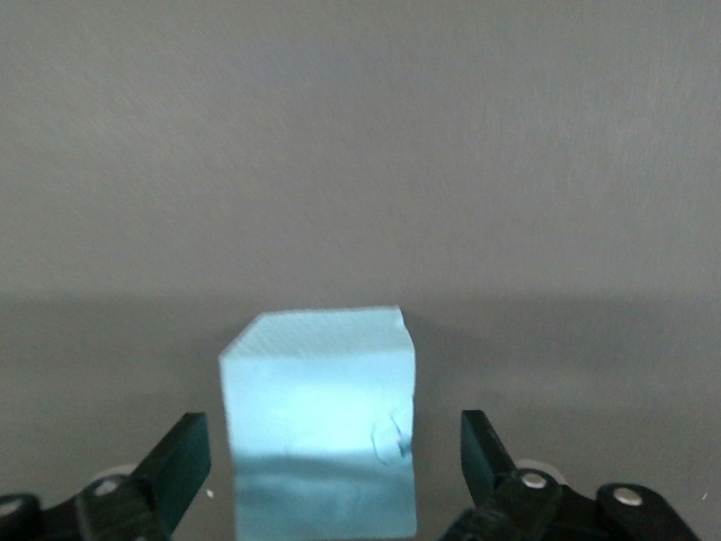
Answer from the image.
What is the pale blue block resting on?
A plain grey surface

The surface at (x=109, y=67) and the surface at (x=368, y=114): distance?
Approximately 109 mm.

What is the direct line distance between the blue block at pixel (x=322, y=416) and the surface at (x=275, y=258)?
Approximately 78 mm.

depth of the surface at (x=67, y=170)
Approximately 185 mm.

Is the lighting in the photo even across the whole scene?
No, the scene is mostly dim, with a bright patch of light on the front of the block.

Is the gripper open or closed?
Open

